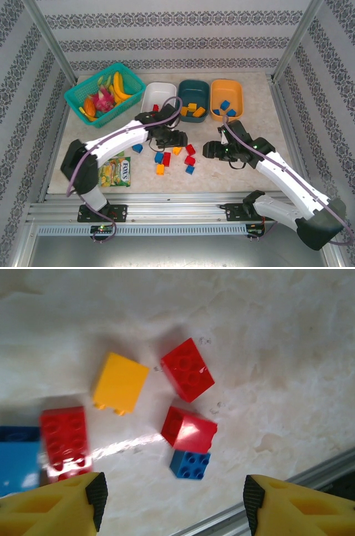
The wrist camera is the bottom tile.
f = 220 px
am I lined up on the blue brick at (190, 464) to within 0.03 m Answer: no
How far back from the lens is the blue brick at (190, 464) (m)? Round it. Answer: Estimated at 0.21 m.
